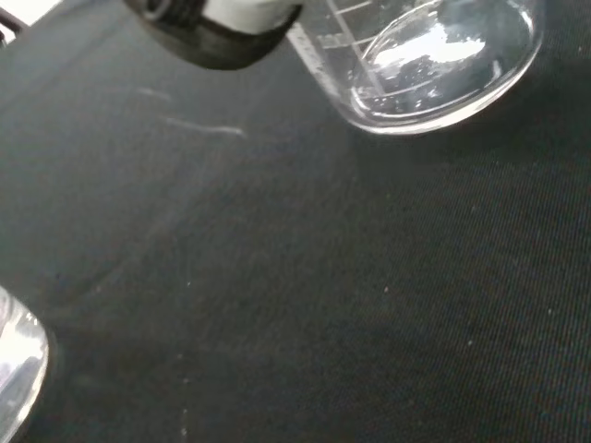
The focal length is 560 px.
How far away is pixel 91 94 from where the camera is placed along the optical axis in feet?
1.10

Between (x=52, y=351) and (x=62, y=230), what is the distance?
68 mm

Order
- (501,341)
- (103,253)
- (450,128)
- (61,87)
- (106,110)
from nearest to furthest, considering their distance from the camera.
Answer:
(501,341), (450,128), (103,253), (106,110), (61,87)

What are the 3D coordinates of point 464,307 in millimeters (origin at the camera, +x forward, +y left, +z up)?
(115, -34, -17)

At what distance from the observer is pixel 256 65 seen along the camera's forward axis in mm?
254

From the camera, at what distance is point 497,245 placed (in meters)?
0.12

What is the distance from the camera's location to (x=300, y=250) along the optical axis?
150 millimetres

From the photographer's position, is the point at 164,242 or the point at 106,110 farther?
the point at 106,110

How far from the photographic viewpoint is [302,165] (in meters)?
0.18

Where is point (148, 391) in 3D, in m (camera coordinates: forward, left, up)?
(0.139, 0.037, -0.041)

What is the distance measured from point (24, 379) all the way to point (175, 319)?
44 mm

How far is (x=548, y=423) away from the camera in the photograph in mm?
93

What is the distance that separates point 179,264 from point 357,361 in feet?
0.24

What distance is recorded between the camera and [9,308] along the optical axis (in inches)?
6.38

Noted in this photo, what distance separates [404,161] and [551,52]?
0.05m

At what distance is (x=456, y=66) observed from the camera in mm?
171

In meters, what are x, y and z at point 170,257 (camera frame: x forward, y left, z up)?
(0.175, 0.040, -0.011)

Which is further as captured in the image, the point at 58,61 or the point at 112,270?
the point at 58,61

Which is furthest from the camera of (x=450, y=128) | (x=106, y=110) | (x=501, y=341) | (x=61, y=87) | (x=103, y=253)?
(x=61, y=87)

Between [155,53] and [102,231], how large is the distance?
16.5 cm

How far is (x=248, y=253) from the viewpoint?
0.521ft

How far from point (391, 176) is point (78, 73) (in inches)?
11.77

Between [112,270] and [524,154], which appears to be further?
[112,270]
